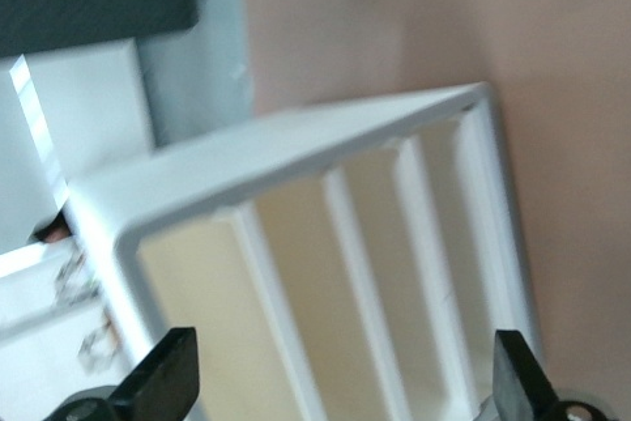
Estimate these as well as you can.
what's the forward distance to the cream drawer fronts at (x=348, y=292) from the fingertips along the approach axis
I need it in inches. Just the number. 7.2
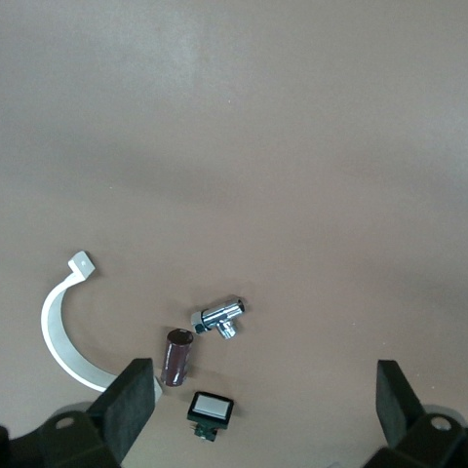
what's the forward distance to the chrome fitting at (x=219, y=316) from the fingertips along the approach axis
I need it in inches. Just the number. 9.6
